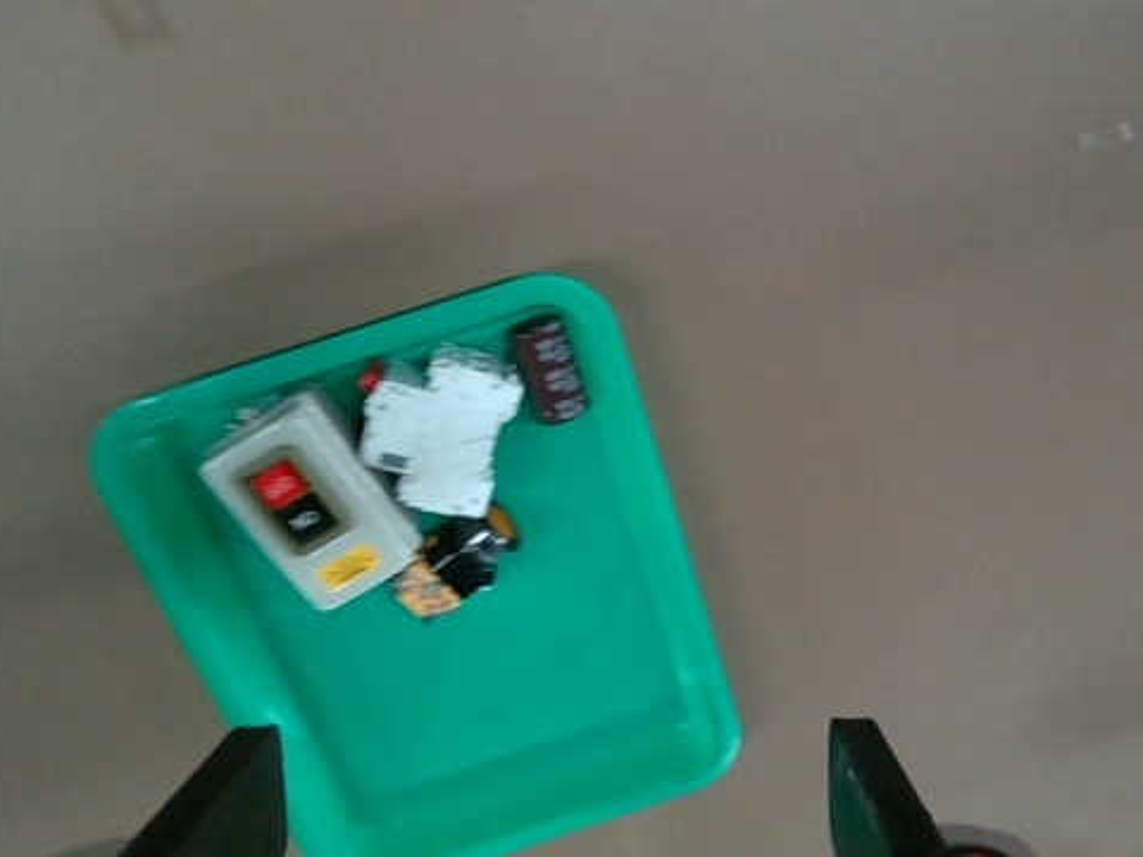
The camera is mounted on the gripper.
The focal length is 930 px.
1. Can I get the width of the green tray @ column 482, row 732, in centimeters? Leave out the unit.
26.4
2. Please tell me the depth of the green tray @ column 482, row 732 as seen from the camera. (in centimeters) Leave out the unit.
55.7
